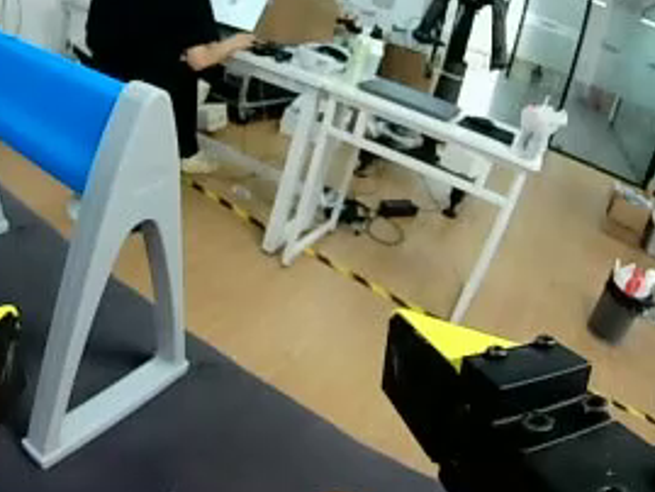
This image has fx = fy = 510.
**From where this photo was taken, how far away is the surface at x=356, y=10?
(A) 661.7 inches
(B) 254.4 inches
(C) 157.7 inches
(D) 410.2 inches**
(C)

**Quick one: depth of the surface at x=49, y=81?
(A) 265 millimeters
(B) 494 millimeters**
(A)

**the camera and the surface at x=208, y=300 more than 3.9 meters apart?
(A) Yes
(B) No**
(B)

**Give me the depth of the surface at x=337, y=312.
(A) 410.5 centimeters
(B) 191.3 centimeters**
(B)

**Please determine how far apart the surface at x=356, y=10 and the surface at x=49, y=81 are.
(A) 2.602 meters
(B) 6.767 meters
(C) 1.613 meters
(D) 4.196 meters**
(D)

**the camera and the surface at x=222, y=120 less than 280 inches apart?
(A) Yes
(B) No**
(A)

